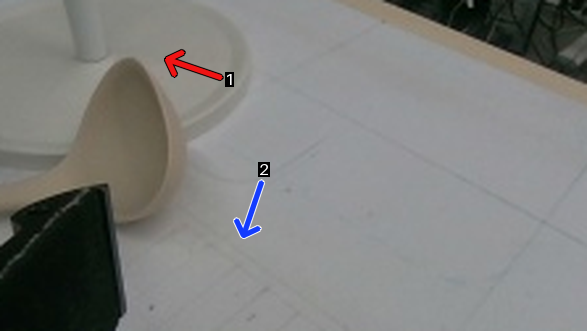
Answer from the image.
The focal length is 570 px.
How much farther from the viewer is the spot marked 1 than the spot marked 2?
About 10.9 cm

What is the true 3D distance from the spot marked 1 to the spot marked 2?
About 16.5 cm

